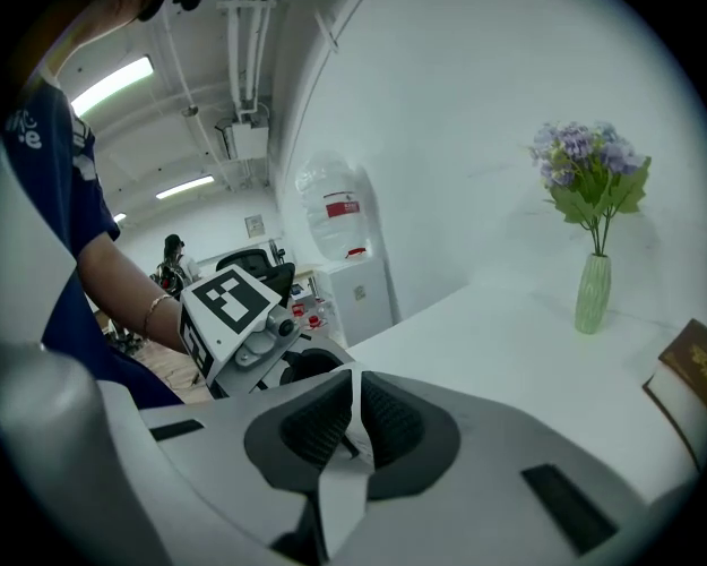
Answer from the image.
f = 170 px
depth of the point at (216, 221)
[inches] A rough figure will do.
roughly 155 in
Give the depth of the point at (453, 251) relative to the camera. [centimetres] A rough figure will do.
roughly 50 cm
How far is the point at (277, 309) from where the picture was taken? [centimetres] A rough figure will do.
roughly 16 cm
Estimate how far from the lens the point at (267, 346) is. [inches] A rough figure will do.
roughly 6 in
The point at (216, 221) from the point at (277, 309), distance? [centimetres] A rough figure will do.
roughly 563 cm
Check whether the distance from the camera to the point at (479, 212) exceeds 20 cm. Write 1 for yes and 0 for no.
1
